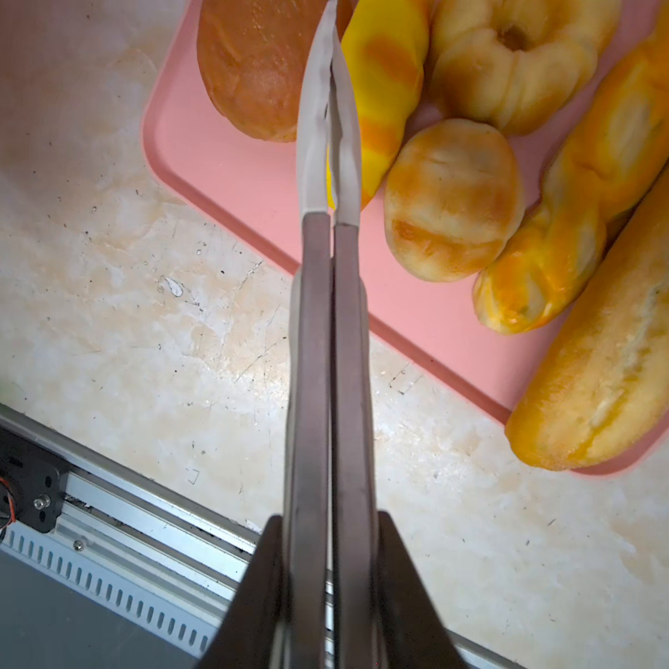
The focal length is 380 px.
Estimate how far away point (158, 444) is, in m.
0.31
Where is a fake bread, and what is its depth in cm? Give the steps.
Position in the image: (453, 196)
Opposite edges: (383, 200), (523, 200)
Size in the image = 523 - 383 = 140 px
Physical size ≈ 7.1 cm
Depth = focal length * physical size / size in the image = 380 * 7.1 / 140 = 19.3 cm
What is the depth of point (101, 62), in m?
0.27
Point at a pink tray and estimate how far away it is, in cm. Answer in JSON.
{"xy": [244, 190], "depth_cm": 25.8}
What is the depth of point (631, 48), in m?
0.20
